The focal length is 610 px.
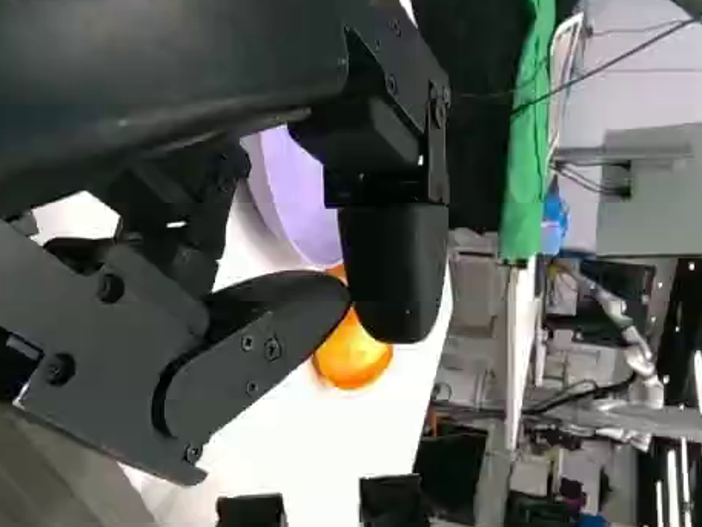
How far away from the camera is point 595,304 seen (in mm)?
2865

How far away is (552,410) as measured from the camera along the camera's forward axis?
8.721 ft

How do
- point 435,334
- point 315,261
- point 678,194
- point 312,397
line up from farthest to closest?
point 678,194 > point 435,334 > point 312,397 > point 315,261

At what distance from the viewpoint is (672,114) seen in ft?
7.175

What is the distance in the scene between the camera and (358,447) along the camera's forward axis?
0.551m

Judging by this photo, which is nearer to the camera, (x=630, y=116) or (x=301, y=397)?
(x=301, y=397)

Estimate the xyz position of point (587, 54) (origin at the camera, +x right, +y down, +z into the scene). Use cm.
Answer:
(84.1, -74.7, 212.2)

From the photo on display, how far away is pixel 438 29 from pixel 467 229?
38.5 centimetres

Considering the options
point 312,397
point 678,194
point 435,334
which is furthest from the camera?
point 678,194

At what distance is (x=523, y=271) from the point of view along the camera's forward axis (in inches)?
50.24

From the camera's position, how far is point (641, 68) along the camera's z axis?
210.7 centimetres

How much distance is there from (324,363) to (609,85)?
2124 millimetres

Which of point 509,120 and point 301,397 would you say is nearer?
point 301,397

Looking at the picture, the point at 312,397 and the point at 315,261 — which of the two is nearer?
the point at 315,261

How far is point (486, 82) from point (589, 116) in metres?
1.530

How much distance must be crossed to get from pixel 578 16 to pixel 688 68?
1.122 meters

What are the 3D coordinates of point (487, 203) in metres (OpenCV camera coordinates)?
(0.245, -0.108, 1.086)

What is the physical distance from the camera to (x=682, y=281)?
5418 mm

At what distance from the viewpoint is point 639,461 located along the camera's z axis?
5.567 m

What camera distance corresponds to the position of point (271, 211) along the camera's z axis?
0.312m

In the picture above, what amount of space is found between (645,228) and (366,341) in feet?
4.043

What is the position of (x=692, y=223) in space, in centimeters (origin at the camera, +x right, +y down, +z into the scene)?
(79.8, -9.4, 139.7)

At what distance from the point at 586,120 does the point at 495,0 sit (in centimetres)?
160.5
